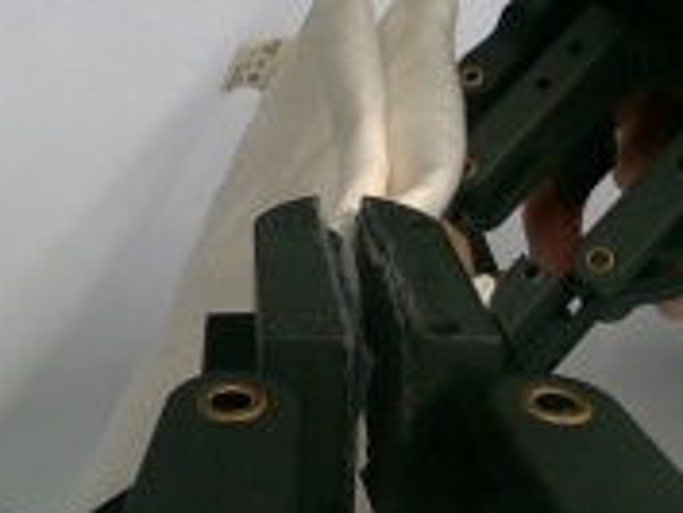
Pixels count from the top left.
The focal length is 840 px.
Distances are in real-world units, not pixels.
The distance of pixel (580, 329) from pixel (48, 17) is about 12.3 inches.
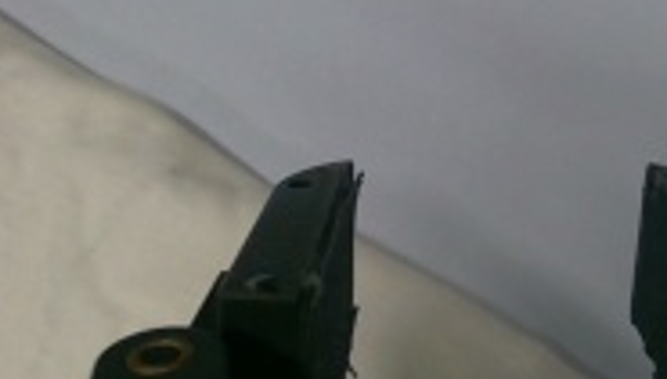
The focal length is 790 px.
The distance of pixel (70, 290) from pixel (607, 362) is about 3.7 inches.
